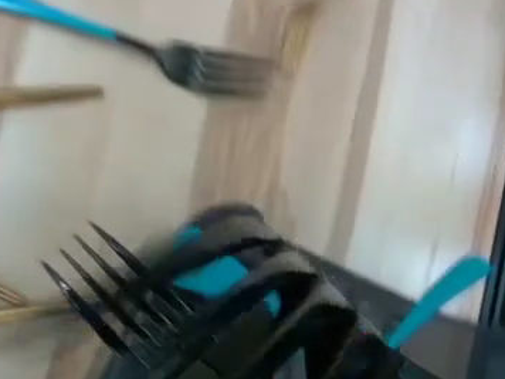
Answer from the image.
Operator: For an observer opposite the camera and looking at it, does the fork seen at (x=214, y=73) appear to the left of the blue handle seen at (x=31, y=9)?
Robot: Yes.
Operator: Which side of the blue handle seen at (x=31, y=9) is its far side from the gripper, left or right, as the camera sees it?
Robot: Left.
